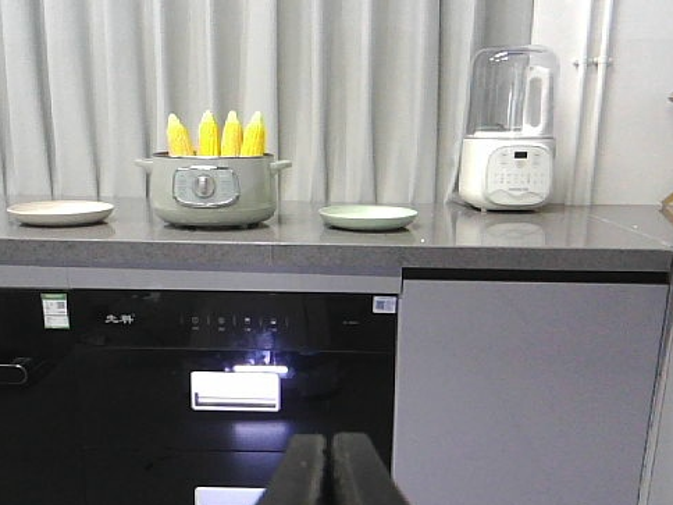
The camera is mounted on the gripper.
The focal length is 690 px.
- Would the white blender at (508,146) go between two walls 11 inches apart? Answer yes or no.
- yes
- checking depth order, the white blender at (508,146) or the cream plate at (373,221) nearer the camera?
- the cream plate
